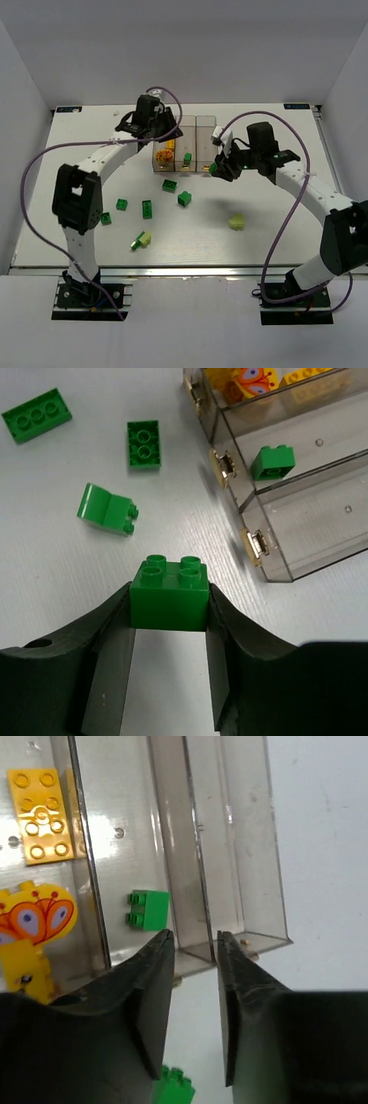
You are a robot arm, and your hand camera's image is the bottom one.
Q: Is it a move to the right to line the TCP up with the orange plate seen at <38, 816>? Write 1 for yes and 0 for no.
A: 0
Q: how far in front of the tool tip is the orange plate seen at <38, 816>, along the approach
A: I'd say 0.110 metres.
